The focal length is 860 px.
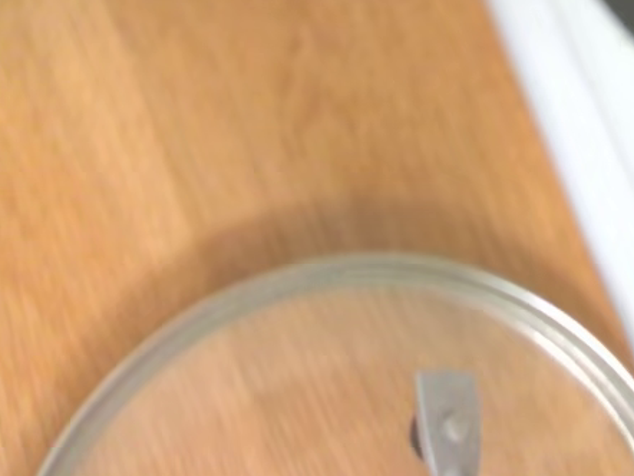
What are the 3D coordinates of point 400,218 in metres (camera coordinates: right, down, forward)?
(0.023, -0.005, 0.238)

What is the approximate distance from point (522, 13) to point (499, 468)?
0.453 ft

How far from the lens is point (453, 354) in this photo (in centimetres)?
23.4

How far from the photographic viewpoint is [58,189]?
22.1cm

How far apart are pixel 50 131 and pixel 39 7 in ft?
0.108

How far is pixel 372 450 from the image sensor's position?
8.93 inches

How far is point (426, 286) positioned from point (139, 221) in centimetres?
7.7

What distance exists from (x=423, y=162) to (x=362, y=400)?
6.9 cm

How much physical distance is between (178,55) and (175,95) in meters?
0.011

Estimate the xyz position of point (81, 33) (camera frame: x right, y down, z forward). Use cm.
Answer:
(-6.1, -5.3, 22.9)

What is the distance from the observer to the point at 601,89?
269 mm

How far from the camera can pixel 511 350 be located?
0.780 ft

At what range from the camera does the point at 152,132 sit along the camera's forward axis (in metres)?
0.228

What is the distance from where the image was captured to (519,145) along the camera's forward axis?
25.2 centimetres

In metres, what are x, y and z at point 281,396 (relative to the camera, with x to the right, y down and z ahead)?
(-0.009, 0.041, 0.225)

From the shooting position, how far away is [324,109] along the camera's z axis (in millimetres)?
239

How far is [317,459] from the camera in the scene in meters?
0.224

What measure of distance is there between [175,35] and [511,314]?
0.118 meters
